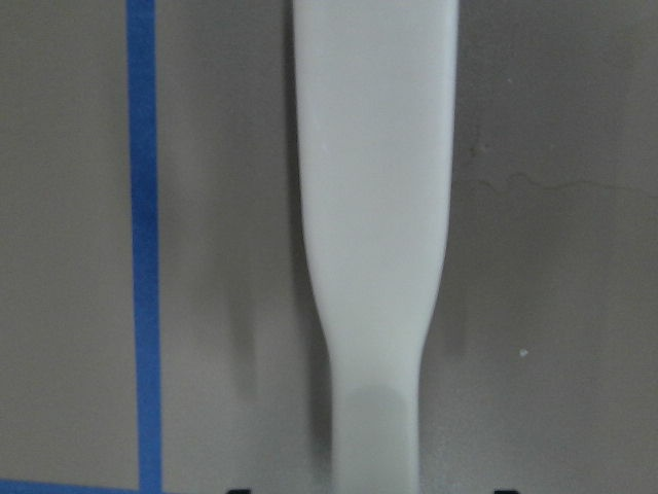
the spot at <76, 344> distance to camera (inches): 8
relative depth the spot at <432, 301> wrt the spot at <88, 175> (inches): -1
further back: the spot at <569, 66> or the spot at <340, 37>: spot at <569, 66>
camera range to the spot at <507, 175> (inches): 7
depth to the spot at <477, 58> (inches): 6
